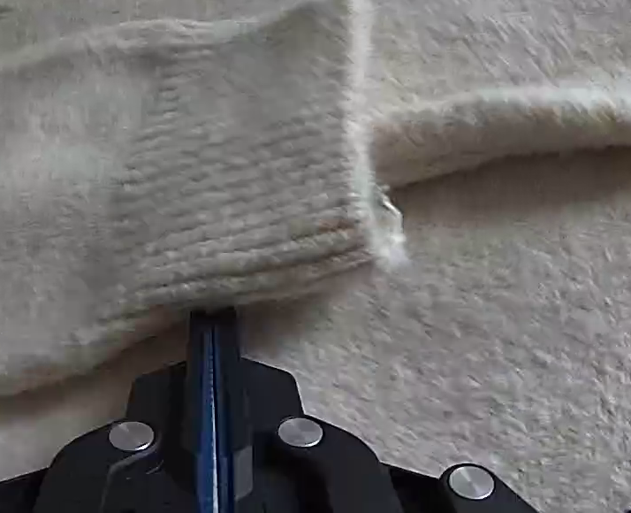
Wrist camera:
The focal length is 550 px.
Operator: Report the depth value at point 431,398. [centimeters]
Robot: Its depth is about 11.8 cm.
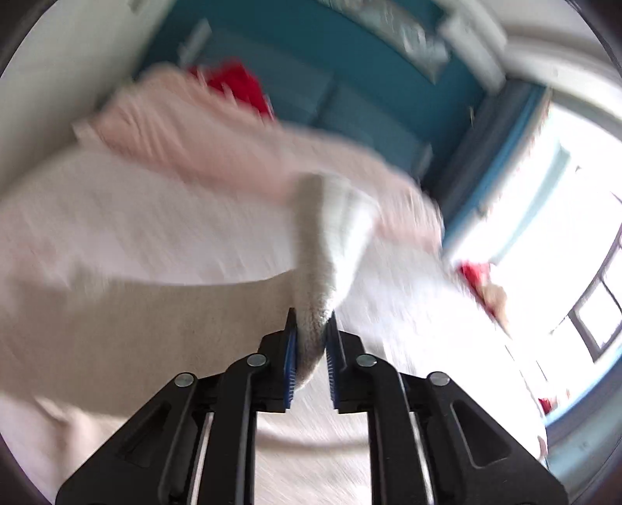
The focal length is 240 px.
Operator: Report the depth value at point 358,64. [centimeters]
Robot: Its depth is about 127.7 cm.
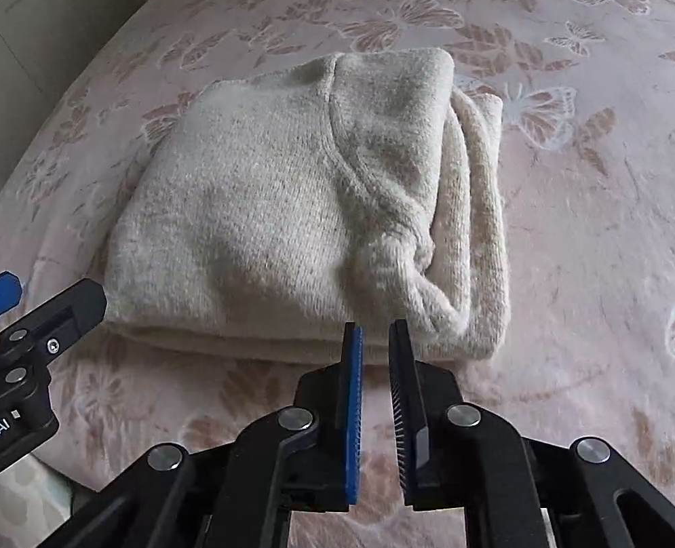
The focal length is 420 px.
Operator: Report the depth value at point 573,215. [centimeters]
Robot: Its depth is about 24.7 cm.
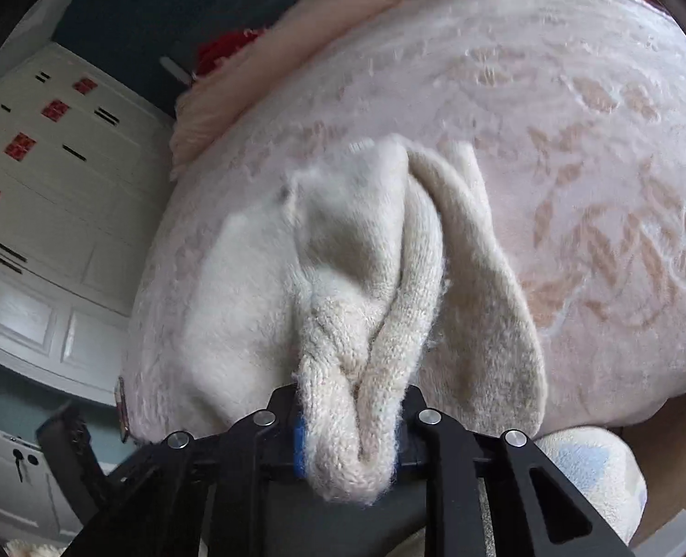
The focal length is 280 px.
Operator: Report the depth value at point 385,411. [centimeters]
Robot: Its depth is about 8.3 cm.
